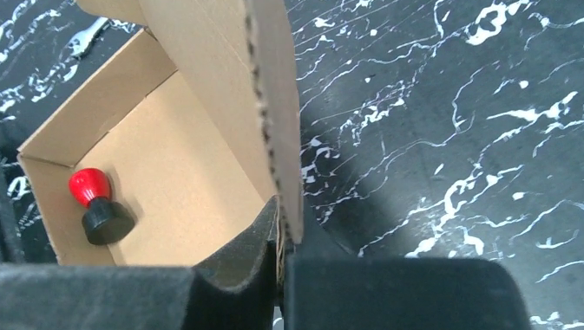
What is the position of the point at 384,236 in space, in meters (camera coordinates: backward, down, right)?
(-0.299, 0.057, 0.074)

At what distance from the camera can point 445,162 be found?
0.971 ft

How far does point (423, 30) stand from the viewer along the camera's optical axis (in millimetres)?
330

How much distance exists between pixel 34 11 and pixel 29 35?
0.041m

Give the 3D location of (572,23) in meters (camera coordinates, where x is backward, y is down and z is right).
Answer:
(-0.288, -0.113, 0.225)

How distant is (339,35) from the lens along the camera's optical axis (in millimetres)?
359

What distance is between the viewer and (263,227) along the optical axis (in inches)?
4.20

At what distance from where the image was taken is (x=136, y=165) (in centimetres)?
39.3

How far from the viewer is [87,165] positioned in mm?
414

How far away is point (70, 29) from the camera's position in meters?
0.504

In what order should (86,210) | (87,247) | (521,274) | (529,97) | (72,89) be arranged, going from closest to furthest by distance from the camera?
(521,274) < (529,97) < (87,247) < (86,210) < (72,89)

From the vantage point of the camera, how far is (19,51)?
0.531 m

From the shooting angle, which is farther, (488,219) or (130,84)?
(130,84)

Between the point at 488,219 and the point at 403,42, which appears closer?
the point at 488,219

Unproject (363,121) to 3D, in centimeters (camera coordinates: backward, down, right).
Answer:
(-32.9, -3.8, 6.3)

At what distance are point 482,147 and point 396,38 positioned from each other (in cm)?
12.5

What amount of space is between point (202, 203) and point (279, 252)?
0.274m

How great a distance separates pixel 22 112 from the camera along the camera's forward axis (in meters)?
0.495

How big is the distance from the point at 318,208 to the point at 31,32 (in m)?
0.494

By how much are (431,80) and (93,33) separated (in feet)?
1.372

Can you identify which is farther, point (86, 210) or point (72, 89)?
point (72, 89)

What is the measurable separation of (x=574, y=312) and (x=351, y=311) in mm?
295

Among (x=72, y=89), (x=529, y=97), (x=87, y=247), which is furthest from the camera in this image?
(x=72, y=89)
